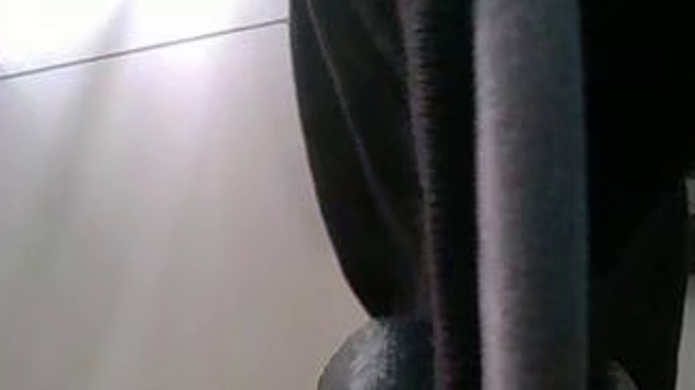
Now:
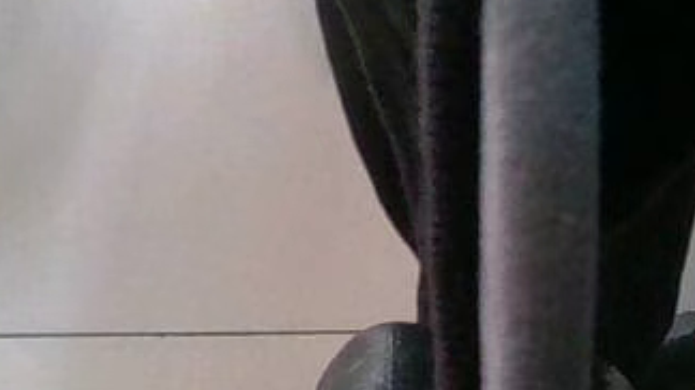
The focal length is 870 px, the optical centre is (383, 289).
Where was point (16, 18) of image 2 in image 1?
[43, 259]
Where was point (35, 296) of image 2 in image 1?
out of view
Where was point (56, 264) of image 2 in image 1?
out of view
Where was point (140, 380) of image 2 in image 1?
out of view
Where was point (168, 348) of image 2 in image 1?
out of view
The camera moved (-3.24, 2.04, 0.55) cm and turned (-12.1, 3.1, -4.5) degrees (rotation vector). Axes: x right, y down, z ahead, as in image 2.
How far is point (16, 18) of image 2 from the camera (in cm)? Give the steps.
Match in image 1: (43, 259)
Lens distortion: small
With the camera's turn undone = (43, 259) rotated by (12.1, -3.1, 4.5) degrees = (-14, 37)
Disparity in x = -14 − 16 = -30 px
Pixels from centre = -14 − 383 = -397 px
Depth = (focal length × move right − pixels from centre × move ahead) / disparity = (870 × (-3.24) − (-397) × 0.55) / (-30) = (-2818.8 − (-218.35)) / (-30) = -2600.45 / (-30) = 86.7 cm
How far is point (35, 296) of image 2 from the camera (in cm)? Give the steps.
Match in image 1: out of view, so can't triangulate
Estimated depth ≈ 87.1 cm
